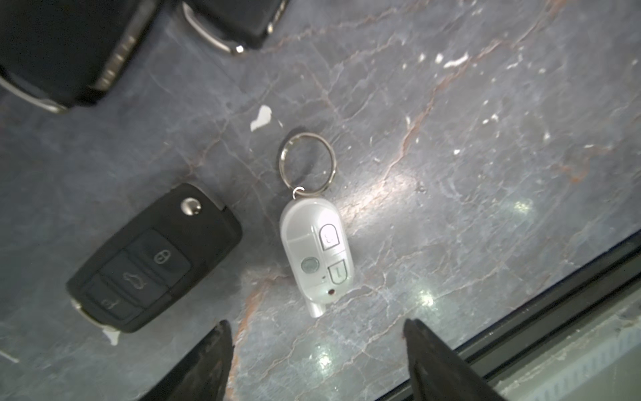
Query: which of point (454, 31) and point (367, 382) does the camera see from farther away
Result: Point (367, 382).
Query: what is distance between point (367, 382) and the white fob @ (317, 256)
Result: About 10.7 cm.
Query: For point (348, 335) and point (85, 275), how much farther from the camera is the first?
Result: About 5.5 cm.
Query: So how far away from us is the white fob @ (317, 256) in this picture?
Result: About 10.6 cm.
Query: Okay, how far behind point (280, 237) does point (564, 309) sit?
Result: About 6.9 cm.
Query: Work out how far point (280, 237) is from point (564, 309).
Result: About 23.8 cm.
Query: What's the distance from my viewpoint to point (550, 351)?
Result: About 18.9 cm.
